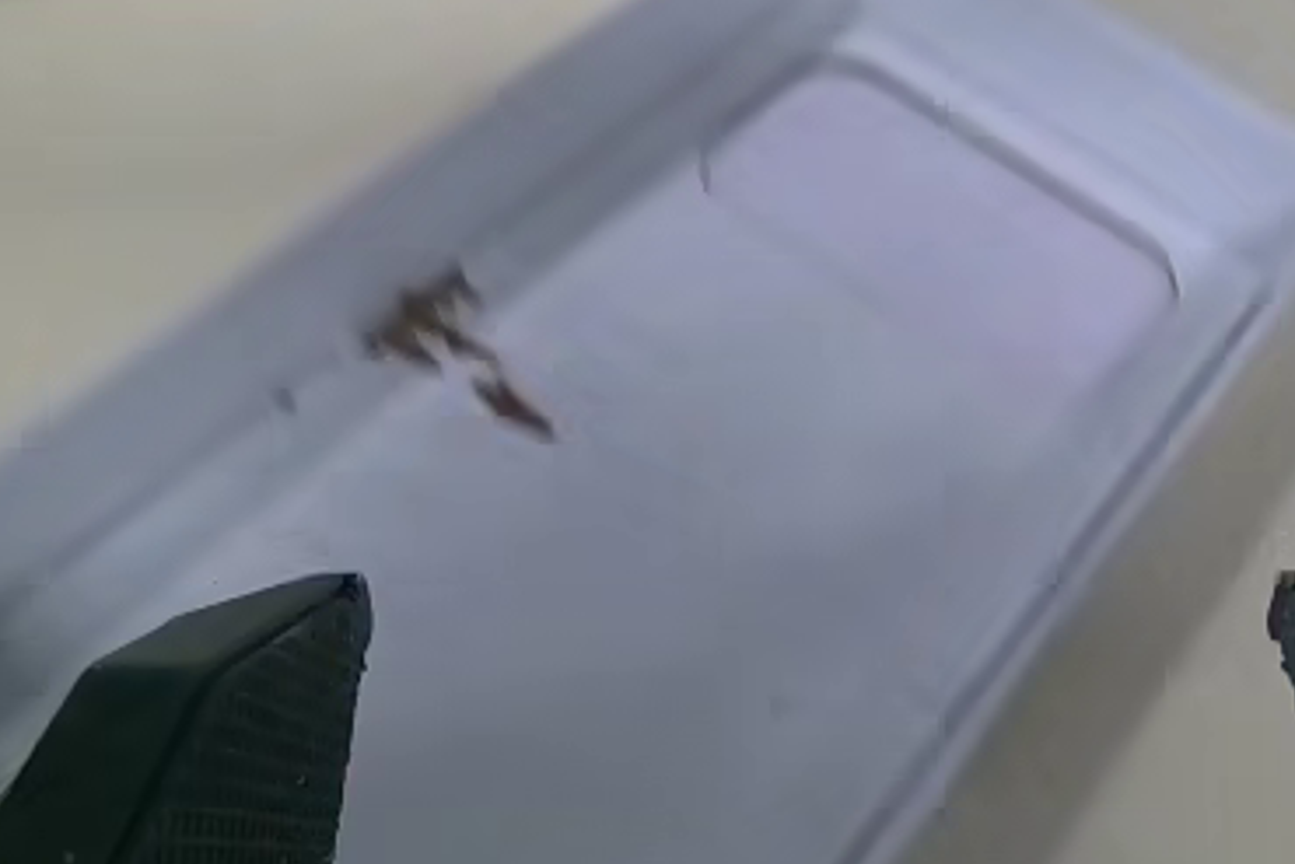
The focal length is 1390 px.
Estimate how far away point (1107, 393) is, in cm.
22.3
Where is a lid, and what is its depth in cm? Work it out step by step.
Location: (684, 568)
Edges: (335, 210), (959, 762)
Apparent size = √((959 - 335)² + (762 - 210)²) = 833 px
Real size ≈ 11.5 cm
Distance from the camera = focal length · real size / apparent size = 1390 · 11.5 / 833 = 19.2 cm
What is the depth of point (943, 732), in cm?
18.2
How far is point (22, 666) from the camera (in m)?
0.17
